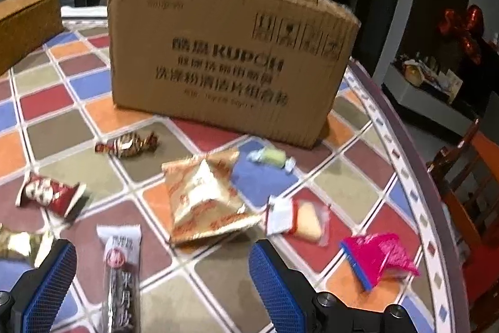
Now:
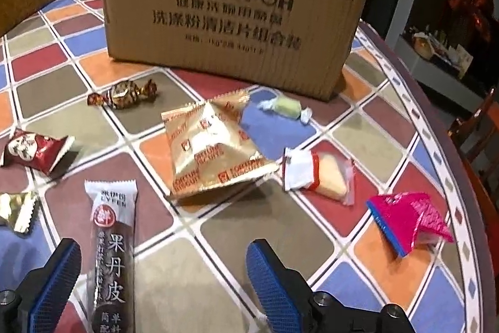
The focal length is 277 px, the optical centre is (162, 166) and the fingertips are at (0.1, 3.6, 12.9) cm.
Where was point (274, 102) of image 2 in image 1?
[261, 153]
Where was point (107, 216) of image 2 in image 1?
[118, 258]
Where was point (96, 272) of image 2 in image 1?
[109, 303]
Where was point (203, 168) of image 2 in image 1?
[198, 219]
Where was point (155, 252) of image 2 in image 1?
[157, 286]
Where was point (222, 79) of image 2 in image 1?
[216, 130]
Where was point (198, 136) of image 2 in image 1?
[193, 191]
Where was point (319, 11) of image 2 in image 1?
[306, 72]
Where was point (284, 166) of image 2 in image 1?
[268, 213]
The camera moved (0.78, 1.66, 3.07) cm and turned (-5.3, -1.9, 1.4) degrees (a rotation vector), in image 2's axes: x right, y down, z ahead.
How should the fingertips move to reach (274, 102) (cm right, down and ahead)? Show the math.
Match in image 1: (261, 153)
Lens distortion: too large to triangulate
Depth by eye ≈ 21.7 cm
Right of the camera ≈ 9.4 cm
Down from the camera ≈ -5.4 cm
Offset = (right, down, depth) - fingertips = (9.4, -5.4, 21.7) - (0.1, 3.6, 12.9) = (9.3, -9.0, 8.8) cm
Between the fingers? no
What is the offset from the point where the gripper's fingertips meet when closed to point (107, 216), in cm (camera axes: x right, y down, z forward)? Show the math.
Match in image 1: (118, 258)
Lens distortion: small
Corrected for the turn = (118, 258) rotated by (5.3, 1.9, -1.4) degrees = (130, 231)
Shift in x = 130 - 107 = 23 px
Pixels from centre = 130 - 162 = -32 px
Depth = (focal length · move right - pixels from centre · move ahead) / shift = (277 · 0.78 - (-32) · 3.07) / 23 = (216.06 - (-98.24)) / 23 = 314.3 / 23 = 13.7 cm
Right of the camera = (x - centre x) · depth / focal length = (107 - 162) · 13.7 / 277 = -2.7 cm
Down from the camera = (y - centre y) · depth / focal length = (216 - 166) · 13.7 / 277 = 2.5 cm
Offset = (right, down, depth) - fingertips = (-2.7, 2.5, 13.7) - (0.1, 3.6, 12.9) = (-2.8, -1.1, 0.8) cm
Between the fingers? maybe
